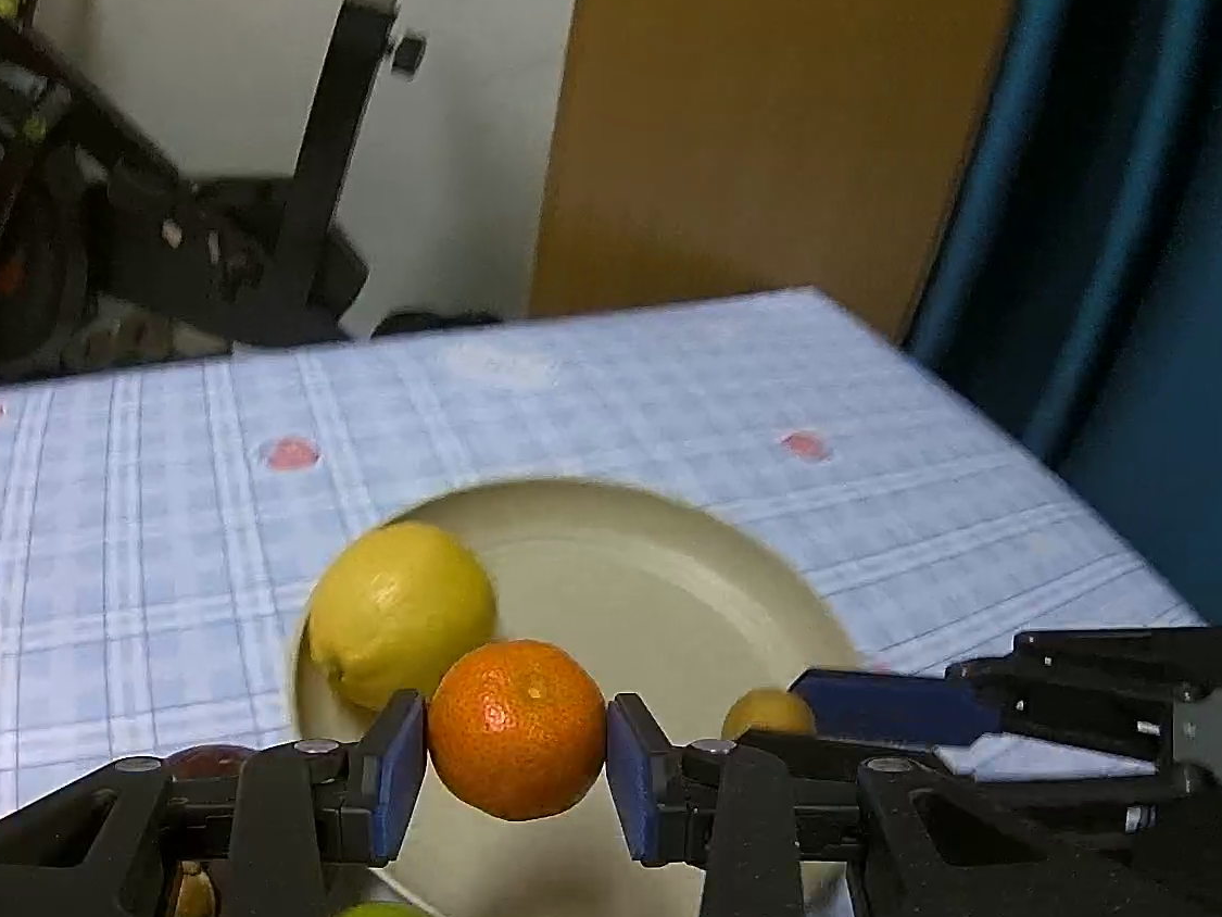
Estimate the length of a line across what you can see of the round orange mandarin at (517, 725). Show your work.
True size ≈ 3.3 cm
Endpoints: (517, 640), (517, 821)
Size in the image = 821 - 640 = 181 px
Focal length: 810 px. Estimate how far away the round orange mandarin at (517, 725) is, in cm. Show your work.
Distance = focal length * true size / size in the image = 810 * 3.3 / 181 = 14.8 cm
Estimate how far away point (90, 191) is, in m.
0.93
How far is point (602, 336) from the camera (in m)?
0.48
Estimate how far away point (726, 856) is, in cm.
7.5
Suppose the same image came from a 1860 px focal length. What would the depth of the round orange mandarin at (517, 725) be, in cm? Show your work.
Distance = focal length * true size / size in the image = 1860 * 3.3 / 181 = 33.9 cm
